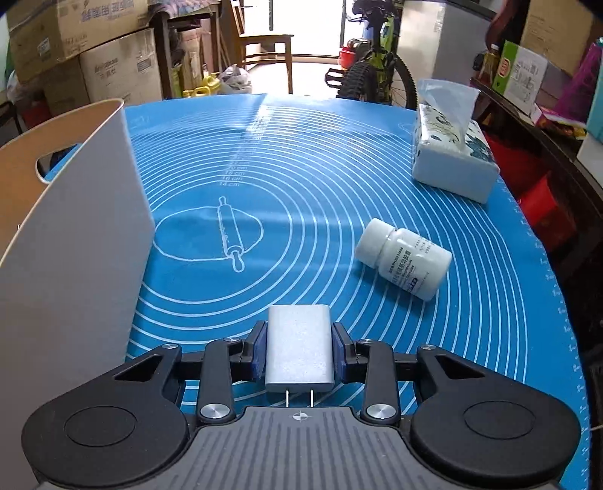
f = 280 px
| closest to lens, the spot at [523, 194] or the spot at [308, 333] | the spot at [308, 333] |
| the spot at [377, 77] distance to camera | 65.1 cm |
| the spot at [297, 333] z distance from camera | 12.3 cm |
